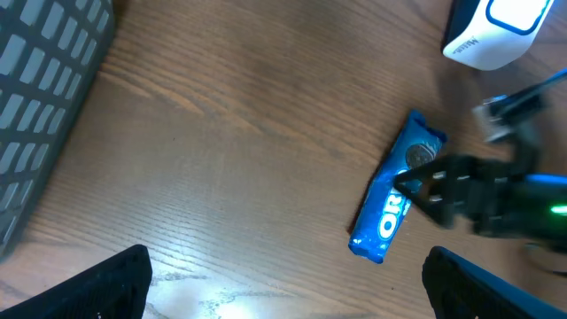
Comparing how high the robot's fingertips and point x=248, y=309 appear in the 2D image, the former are higher.
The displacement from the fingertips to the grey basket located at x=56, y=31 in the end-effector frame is 0.174 meters to the left, 0.065 meters up and 0.166 meters forward.
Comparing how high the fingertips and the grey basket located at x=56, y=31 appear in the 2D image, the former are lower.
